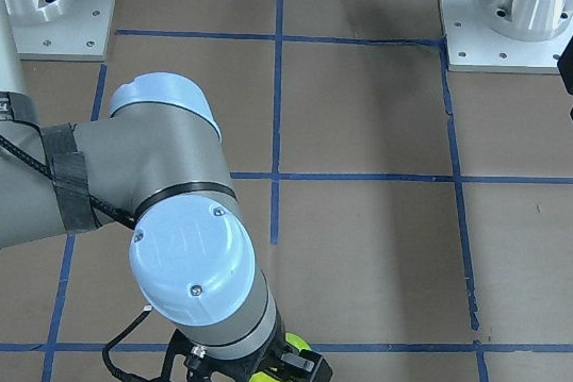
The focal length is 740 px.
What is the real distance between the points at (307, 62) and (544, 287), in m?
0.464
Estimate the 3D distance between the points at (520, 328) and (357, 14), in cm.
53.9
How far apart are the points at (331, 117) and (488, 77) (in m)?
0.241
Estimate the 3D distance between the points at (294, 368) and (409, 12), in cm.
67.6
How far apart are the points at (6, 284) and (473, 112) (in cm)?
64.7
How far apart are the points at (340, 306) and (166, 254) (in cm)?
43.6
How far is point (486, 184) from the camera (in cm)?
98.4
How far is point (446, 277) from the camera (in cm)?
90.9
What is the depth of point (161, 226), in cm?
47.6
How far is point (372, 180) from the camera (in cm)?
98.0
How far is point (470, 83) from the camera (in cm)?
106.7
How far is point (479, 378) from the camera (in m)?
0.846
